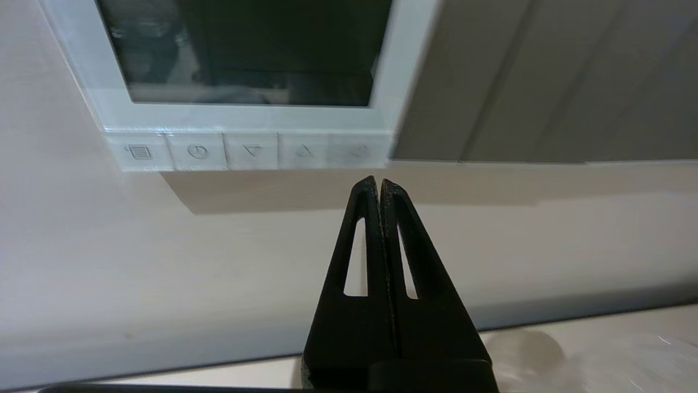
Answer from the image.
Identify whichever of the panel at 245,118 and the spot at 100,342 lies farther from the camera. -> The spot at 100,342.
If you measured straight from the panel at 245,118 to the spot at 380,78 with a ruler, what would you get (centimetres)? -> About 4 cm.
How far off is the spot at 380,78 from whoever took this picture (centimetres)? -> About 10 cm.
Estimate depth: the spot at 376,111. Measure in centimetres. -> About 11 cm.
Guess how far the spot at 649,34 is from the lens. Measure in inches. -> About 4 in.
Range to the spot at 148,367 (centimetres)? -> About 28 cm.
